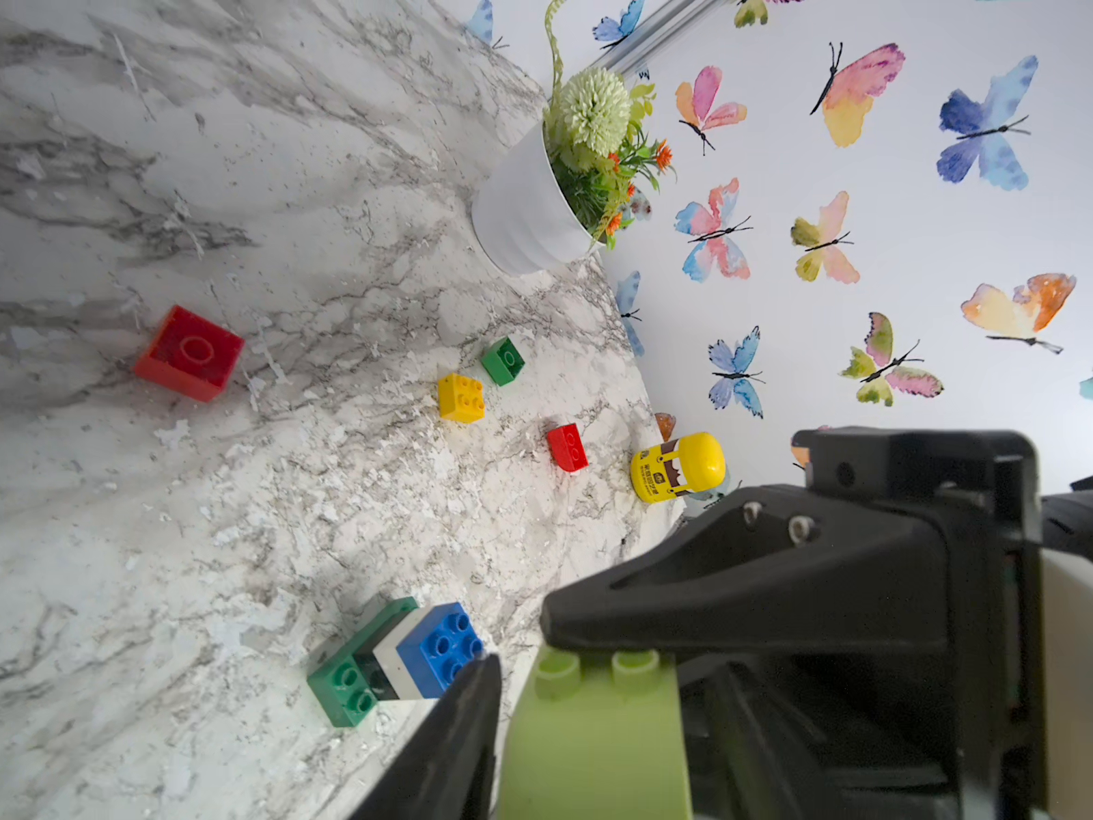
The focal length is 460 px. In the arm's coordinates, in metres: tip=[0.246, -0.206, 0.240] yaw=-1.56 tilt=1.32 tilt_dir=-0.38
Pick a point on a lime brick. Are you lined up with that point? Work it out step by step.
Lime brick: pixel (598, 739)
Going straight down, the gripper lands at: (600, 678)
Gap right in the picture: about -0.016 m
Gap up in the picture: about -0.011 m
Picture right, in the arm's axes = (cos(yaw), sin(yaw)) = (cos(-1.56), sin(-1.56)) = (0.011, -1.000)
Picture up, in the arm's axes = (-sin(yaw), cos(yaw)) = (1.000, 0.011)
Move = gap right * picture right + gap up * picture up = -0.016 * (0.011, -1.000) + (-0.011) * (1.000, 0.011) = (-0.011, 0.016) m
New position = tip + move = (0.246, -0.206) + (-0.011, 0.016) = (0.235, -0.190) m
Distance to move = sqrt((-0.011)^2 + 0.016^2) = 0.019 m
Lined up (within 0.02 m)? 0.019 < 0.02, so yes
